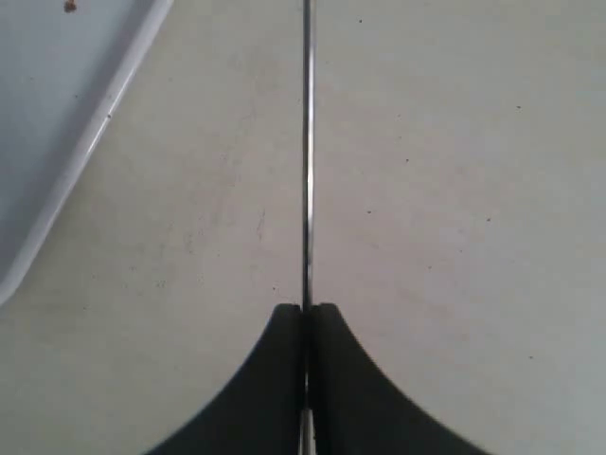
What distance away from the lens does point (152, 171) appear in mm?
206

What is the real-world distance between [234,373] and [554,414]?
13.1 centimetres

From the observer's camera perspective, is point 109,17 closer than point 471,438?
No

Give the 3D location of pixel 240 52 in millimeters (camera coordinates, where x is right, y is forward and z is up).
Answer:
(-27, 209, 69)

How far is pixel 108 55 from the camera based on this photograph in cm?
20.9

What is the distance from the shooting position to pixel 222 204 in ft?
0.667

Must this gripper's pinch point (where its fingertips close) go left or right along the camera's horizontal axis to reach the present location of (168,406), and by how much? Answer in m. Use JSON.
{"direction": "left", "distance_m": 0.057}

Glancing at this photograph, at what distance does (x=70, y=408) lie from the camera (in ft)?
0.652

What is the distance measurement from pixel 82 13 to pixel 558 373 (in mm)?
256

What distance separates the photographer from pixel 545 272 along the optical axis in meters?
0.195

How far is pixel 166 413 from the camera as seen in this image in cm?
19.7

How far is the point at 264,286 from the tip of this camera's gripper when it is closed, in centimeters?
8.1

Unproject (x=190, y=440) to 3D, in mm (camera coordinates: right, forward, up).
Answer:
(-15, 64, -31)

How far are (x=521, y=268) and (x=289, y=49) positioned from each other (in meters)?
0.136

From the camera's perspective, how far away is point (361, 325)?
0.196 meters

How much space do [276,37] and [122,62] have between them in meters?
0.067

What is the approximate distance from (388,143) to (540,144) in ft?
0.208

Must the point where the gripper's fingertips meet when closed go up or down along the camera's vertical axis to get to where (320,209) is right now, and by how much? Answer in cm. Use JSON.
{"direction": "up", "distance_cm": 3.3}

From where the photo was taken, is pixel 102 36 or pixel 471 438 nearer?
pixel 471 438

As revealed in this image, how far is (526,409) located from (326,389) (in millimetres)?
149

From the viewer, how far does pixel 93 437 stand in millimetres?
197

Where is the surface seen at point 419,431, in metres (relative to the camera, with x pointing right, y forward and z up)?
(0.016, 0.066, -0.031)

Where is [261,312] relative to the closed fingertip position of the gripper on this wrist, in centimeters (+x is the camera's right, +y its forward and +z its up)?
(-1.8, 7.9, -1.1)

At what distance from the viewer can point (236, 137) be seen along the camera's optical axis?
206 millimetres
